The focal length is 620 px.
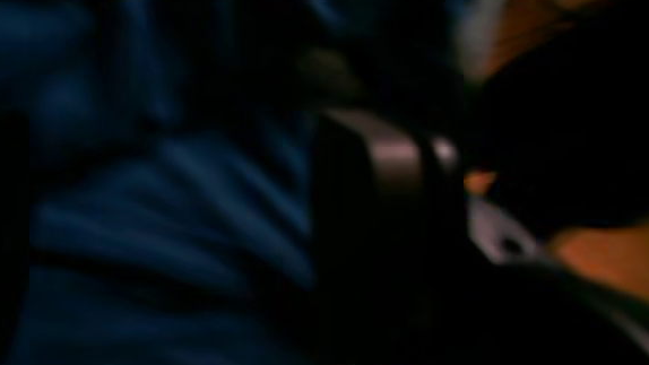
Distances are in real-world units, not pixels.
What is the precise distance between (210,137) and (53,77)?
69 mm

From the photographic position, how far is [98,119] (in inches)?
8.58

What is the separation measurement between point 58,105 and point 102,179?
0.031 m

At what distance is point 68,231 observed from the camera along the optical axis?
0.194 meters

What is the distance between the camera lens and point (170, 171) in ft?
0.766

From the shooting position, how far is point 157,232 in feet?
0.719

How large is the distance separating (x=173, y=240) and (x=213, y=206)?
0.025m

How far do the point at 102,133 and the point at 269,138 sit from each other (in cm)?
7.8

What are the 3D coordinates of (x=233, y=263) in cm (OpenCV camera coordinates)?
(-3.6, 3.2, 23.8)

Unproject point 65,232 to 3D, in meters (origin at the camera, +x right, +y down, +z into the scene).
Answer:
(-0.087, 0.017, 0.193)

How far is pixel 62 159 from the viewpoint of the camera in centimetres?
20.3

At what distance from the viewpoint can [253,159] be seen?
262 mm

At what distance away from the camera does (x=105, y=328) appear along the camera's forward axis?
19.3cm

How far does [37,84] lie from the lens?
8.09 inches

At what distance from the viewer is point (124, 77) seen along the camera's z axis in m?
0.229

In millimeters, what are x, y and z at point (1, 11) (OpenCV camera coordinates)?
(-115, -62, 204)

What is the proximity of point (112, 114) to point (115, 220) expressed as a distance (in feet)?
0.138
